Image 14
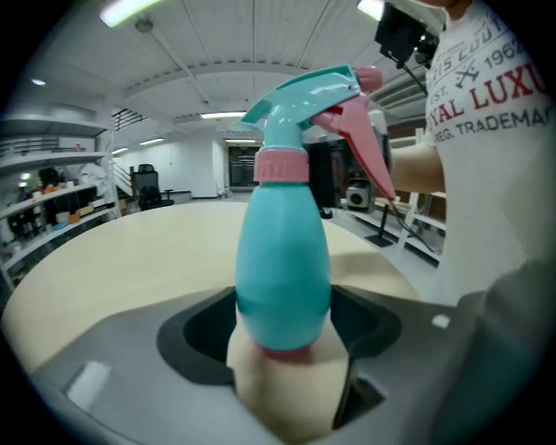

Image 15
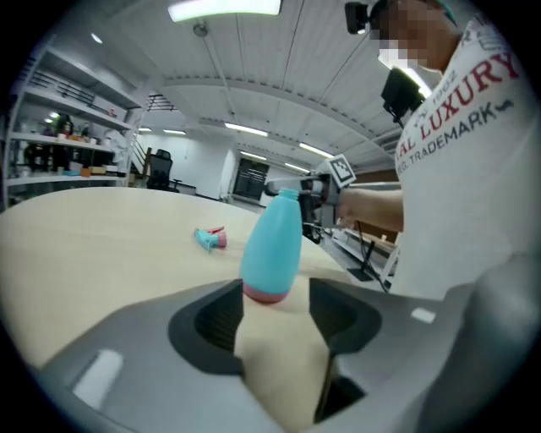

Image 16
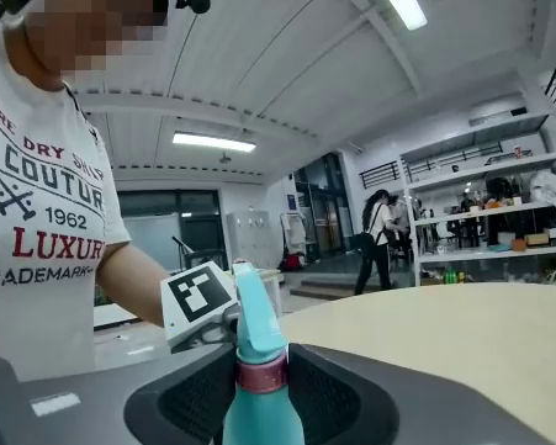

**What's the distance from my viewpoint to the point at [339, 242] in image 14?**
approx. 325 millimetres

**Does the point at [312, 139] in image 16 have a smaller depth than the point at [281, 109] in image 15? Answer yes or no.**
no

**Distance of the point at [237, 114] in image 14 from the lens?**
approx. 2588 millimetres

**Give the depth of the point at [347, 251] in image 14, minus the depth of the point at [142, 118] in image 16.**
-1722 millimetres

